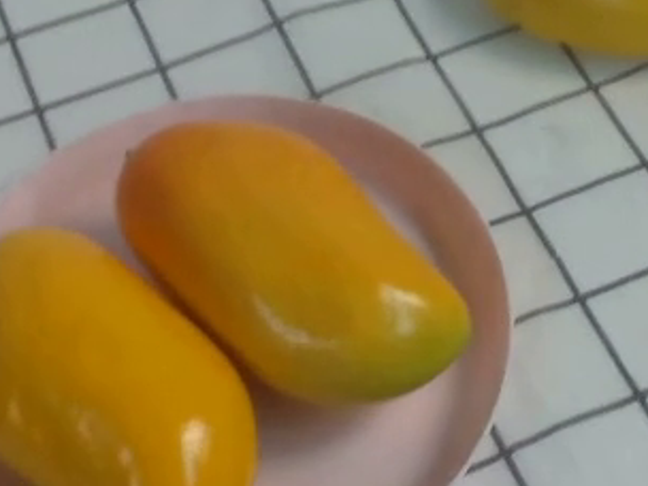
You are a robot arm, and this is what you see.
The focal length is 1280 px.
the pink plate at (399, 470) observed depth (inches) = 15
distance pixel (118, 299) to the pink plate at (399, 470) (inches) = 4
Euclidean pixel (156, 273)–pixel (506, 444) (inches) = 5
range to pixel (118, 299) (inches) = 14
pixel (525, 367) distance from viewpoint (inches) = 16
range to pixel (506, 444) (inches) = 15
